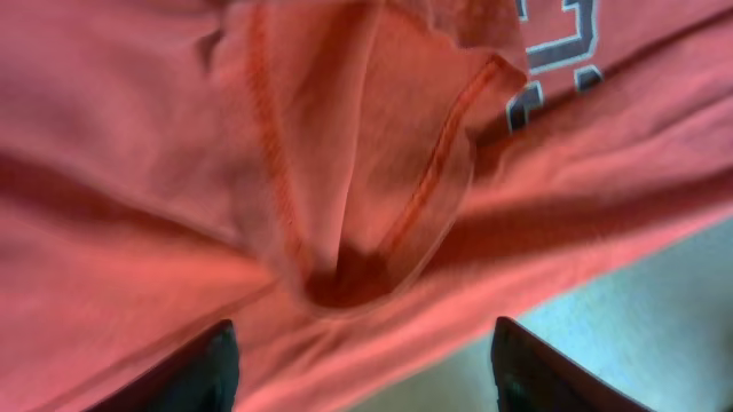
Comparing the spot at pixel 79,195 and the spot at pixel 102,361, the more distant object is the spot at pixel 102,361.
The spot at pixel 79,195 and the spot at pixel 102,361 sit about 6.9 centimetres from each other.
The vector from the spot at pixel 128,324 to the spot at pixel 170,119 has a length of 8.3 centimetres.
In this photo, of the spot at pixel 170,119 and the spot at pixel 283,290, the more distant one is the spot at pixel 283,290.
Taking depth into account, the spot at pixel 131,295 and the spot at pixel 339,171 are 9.3 centimetres apart.
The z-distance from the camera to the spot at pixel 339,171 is 14.7 centimetres.
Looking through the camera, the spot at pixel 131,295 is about 14.2 centimetres away.
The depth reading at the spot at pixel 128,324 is 14.5 centimetres.
